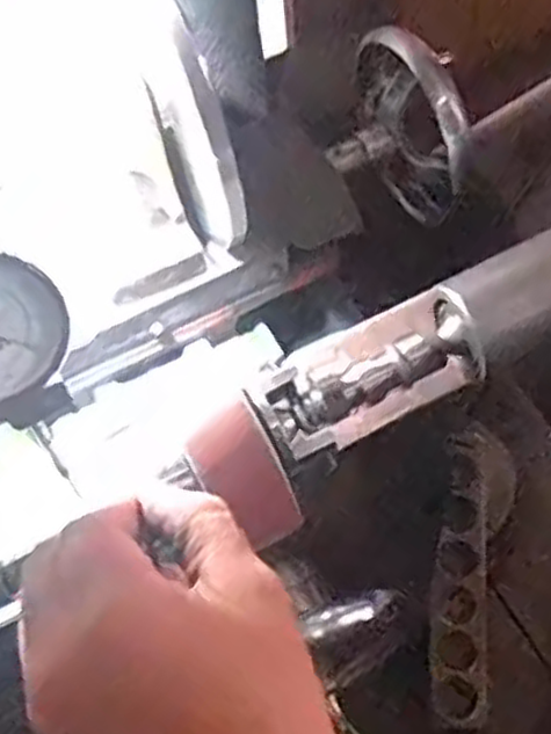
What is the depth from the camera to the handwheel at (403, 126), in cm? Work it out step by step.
Edge pixels: (381, 26), (438, 225)
Actual size across the line of sight: about 13.2 cm
Apparent size = sqrt((438 - 381)^2 + (225 - 26)^2) = 207 px
Focal length: about 860 px
Distance from the camera = focal length * actual size / apparent size = 860 * 13.2 / 207 = 54.8 cm
